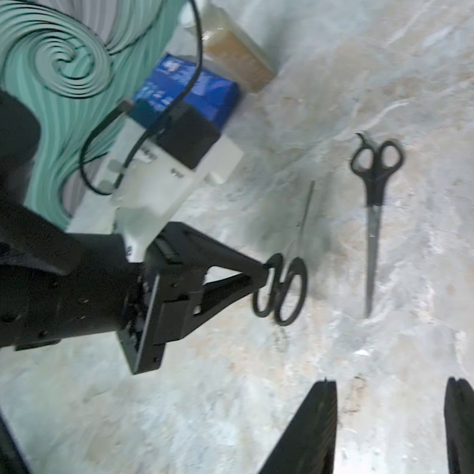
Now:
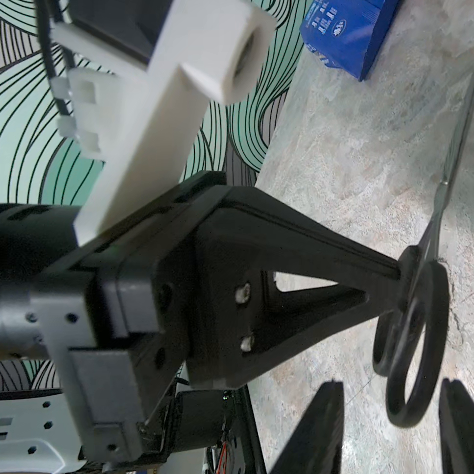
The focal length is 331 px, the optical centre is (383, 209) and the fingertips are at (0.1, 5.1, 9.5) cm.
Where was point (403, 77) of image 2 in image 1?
[238, 162]
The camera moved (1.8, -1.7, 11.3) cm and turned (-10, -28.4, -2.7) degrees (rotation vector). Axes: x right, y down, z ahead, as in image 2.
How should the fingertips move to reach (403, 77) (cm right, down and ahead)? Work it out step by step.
In image 1: (238, 162)
Lens distortion: small, but non-square pixels can throw off triangulation
Estimated depth: about 29.6 cm
Right of the camera: about 1.7 cm
Down from the camera: about -11.1 cm
From the fingertips = (right, down, depth) - fingertips = (1.7, -11.1, 29.6) - (0.1, 5.1, 9.5) = (1.6, -16.2, 20.1) cm
Between the fingers? no
